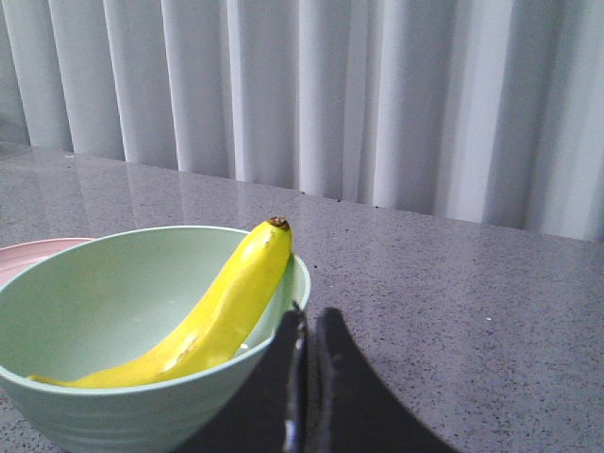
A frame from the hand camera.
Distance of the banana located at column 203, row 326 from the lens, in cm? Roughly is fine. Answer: I'd say 31 cm.
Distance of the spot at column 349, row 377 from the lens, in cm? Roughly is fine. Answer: I'd say 8 cm.
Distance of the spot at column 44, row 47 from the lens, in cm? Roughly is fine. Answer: I'd say 94 cm.
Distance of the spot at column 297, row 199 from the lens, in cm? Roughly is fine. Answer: I'd say 75 cm.
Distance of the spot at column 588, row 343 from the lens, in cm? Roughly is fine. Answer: I'd say 40 cm.
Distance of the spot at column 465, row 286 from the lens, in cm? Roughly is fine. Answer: I'd say 49 cm.
